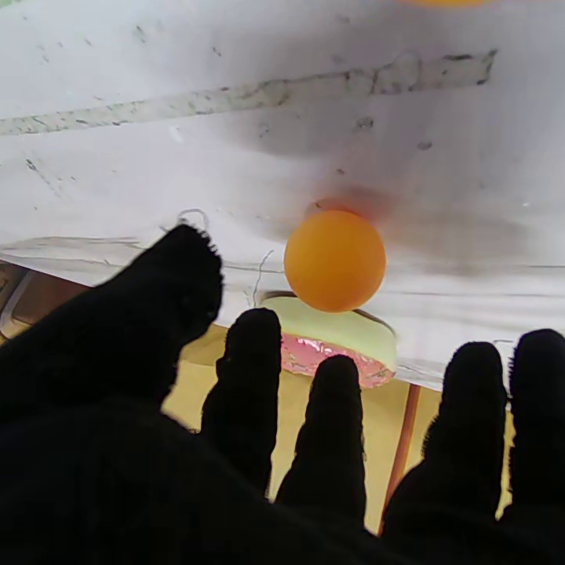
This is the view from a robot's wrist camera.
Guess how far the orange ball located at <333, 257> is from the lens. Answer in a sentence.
The image puts the orange ball located at <333, 257> at a depth of 156 millimetres.
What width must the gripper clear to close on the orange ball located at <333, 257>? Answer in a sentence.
The orange ball located at <333, 257> is roughly 39 millimetres across.
